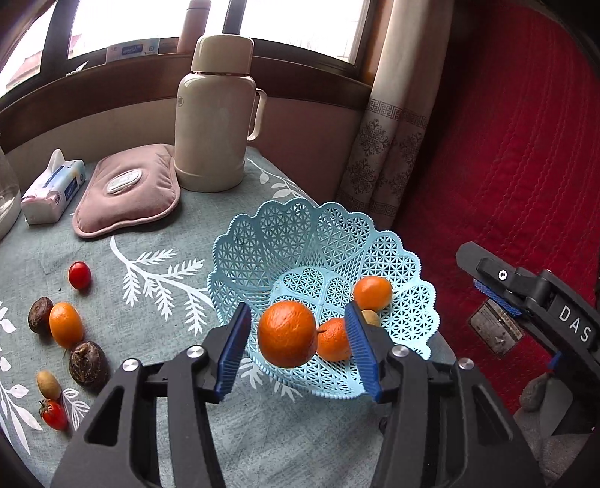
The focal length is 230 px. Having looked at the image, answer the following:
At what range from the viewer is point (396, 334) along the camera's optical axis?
20.2 cm

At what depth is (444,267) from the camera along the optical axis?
836 millimetres

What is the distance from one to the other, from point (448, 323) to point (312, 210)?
3.095 feet

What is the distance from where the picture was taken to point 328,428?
0.142 metres

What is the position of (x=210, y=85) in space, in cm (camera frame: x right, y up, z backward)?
(-11.5, 21.4, -23.4)

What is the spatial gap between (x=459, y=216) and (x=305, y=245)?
803 millimetres

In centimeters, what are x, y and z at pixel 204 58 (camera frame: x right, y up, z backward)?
(-12.6, 25.5, -21.4)

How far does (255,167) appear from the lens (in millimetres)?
423

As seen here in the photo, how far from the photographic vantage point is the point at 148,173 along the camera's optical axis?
263 mm

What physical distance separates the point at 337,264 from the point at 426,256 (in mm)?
810

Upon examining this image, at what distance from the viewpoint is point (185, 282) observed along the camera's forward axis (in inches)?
8.44

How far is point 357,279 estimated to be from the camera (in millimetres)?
266

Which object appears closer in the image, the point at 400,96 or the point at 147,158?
the point at 147,158

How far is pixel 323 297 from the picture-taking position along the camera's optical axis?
23.8cm

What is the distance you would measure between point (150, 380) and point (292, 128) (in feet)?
2.395

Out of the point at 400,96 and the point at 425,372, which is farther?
the point at 400,96

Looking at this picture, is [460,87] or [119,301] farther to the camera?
[460,87]

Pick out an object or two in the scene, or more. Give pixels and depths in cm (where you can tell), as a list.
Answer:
- tissue pack [52, 191]
- blue basket [284, 233]: 26.4 cm
- table [180, 233]: 25.6 cm
- tan fruit [48, 384]
- big orange [286, 333]: 10.3 cm
- cherry tomato [79, 274]
